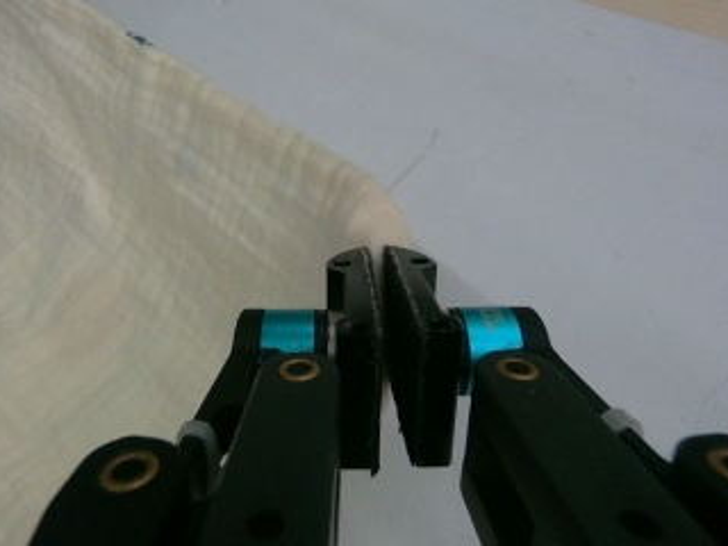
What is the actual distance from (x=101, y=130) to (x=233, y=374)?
0.202 metres

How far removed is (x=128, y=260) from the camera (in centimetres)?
20.7

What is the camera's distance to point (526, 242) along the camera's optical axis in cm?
18.5

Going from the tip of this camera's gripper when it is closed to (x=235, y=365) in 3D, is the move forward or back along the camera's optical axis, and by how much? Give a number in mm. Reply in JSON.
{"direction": "back", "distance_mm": 34}

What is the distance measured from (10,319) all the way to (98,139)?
0.301ft

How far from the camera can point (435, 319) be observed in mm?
81

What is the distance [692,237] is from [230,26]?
26.3 centimetres

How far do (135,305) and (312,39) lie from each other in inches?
6.85

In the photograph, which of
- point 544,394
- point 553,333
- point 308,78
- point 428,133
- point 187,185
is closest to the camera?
point 544,394

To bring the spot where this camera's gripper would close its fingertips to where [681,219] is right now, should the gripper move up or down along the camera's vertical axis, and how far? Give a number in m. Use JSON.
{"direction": "up", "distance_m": 0.025}

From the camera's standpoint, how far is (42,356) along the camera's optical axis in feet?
0.619

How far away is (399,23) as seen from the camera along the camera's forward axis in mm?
267

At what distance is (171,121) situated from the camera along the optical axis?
205 millimetres

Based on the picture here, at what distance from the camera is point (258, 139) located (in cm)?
18.0

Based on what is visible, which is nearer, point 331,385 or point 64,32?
point 331,385

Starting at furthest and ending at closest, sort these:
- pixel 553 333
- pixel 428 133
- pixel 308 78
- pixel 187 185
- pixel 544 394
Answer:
pixel 308 78 → pixel 428 133 → pixel 187 185 → pixel 553 333 → pixel 544 394

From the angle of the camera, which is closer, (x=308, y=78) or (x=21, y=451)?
(x=21, y=451)

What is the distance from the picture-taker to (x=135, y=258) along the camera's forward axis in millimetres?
207

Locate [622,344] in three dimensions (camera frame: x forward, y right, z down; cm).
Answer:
(16.1, 8.1, 2.2)

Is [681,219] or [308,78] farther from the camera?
[308,78]

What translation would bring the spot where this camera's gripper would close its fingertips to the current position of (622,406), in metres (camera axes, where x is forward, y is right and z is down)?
(0.039, 0.076, 0.033)

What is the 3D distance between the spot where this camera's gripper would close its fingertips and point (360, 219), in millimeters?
41

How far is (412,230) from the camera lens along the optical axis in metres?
0.195

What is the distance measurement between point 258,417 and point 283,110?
21.0cm

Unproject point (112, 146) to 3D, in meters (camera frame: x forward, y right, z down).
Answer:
(0.223, -0.118, -0.059)

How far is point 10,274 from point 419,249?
0.185 m

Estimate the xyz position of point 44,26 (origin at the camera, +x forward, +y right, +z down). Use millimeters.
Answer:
(238, -163, -126)
